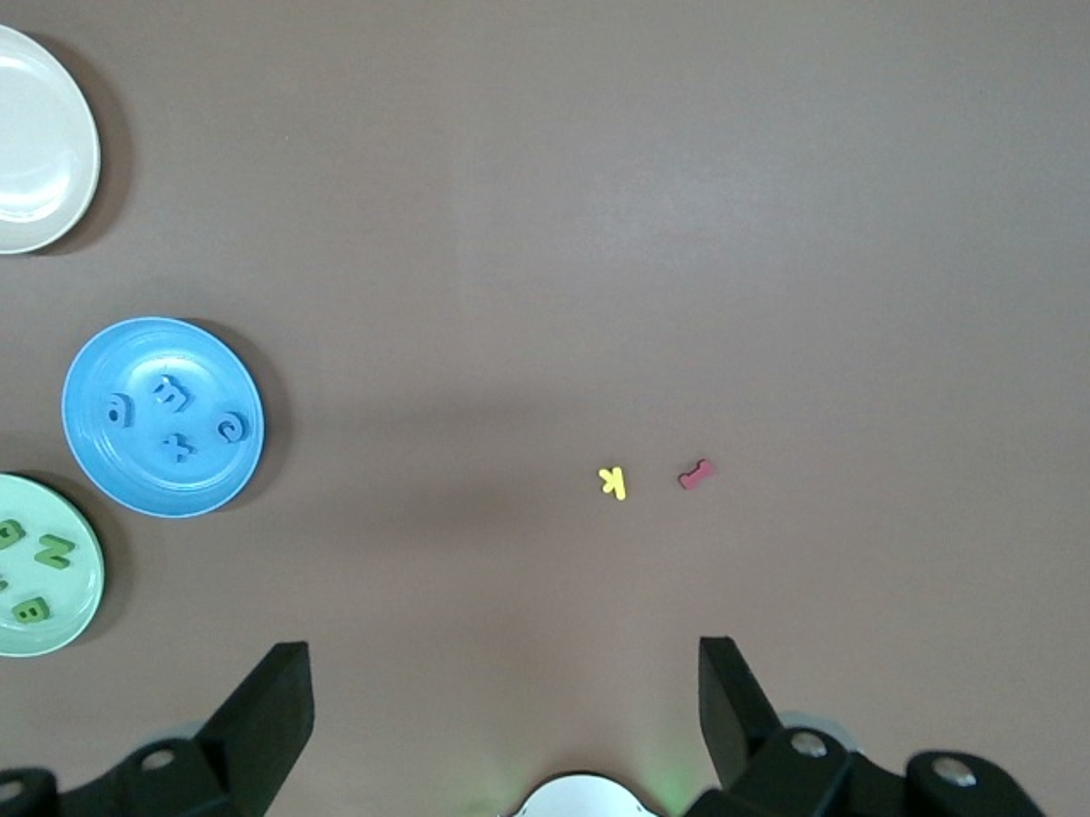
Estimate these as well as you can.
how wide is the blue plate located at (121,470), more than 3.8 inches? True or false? True.
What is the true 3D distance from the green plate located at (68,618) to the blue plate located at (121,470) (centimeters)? 17.9
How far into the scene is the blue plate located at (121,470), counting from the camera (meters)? 0.654
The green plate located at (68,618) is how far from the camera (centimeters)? 68.6
